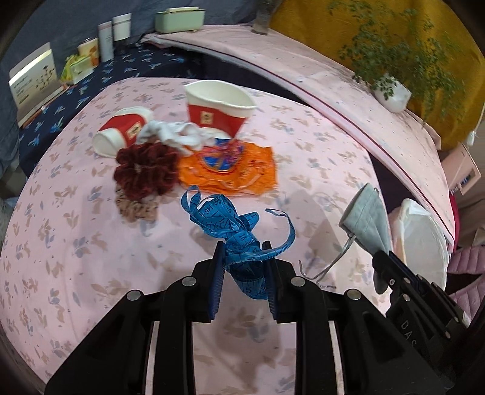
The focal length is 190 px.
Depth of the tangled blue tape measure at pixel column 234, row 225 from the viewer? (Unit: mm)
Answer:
Estimated at 121 millimetres.
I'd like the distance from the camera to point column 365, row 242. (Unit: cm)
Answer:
The depth is 13.9 centimetres.
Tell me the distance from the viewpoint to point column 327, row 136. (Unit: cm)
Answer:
Point column 327, row 136 sits about 34.0 centimetres away.
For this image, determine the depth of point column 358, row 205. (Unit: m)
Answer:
I'd say 0.148 metres.
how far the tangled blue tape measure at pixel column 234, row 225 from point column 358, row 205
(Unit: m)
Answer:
About 0.115 metres, straight-line.
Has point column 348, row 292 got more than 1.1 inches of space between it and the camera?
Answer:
Yep.
